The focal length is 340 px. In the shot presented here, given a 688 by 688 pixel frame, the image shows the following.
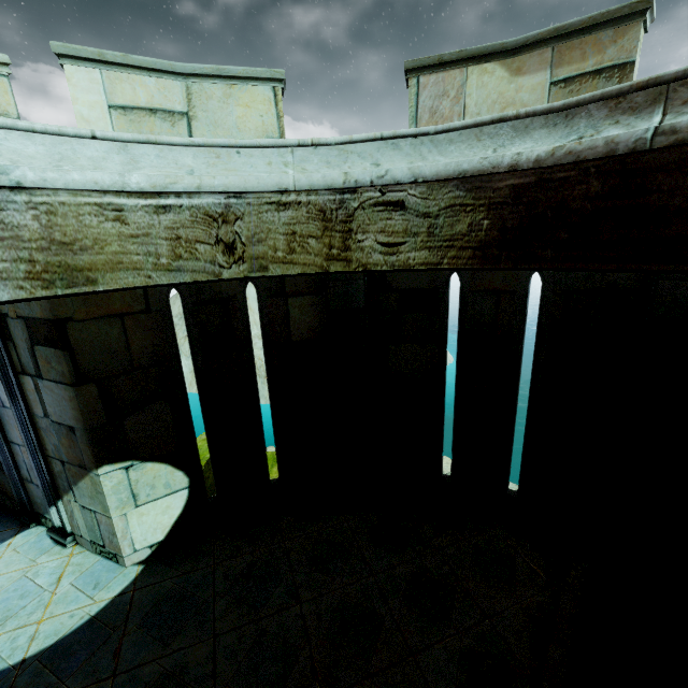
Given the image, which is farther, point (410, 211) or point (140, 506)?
point (140, 506)

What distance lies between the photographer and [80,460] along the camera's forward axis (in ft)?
13.9

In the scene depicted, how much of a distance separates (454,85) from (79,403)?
5.49 m

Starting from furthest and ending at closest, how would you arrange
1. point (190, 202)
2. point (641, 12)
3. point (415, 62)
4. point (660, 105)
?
point (415, 62) → point (641, 12) → point (190, 202) → point (660, 105)

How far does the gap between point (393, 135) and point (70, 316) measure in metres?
3.82

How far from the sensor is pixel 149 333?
4145mm

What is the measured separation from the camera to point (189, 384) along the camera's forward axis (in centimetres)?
3900

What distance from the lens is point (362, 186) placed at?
5.54 feet

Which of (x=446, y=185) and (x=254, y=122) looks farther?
(x=254, y=122)

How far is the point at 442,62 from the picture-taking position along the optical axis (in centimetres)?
372

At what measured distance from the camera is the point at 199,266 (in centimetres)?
171

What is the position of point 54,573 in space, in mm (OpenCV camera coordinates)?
(-3823, 3028, 4539)

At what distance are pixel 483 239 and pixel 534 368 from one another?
10.6 ft

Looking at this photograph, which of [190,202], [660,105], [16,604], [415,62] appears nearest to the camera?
[660,105]

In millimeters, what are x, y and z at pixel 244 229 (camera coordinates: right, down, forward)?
(-504, -581, 1745)

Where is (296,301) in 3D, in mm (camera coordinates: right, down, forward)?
(-649, -576, 4668)

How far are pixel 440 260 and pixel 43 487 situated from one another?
615 cm

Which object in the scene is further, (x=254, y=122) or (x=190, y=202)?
(x=254, y=122)

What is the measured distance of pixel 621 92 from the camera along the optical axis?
1256mm

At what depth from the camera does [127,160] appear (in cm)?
153

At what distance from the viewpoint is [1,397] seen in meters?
4.64

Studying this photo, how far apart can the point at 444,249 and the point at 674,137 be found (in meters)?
0.85

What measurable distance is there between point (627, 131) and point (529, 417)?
12.8 ft
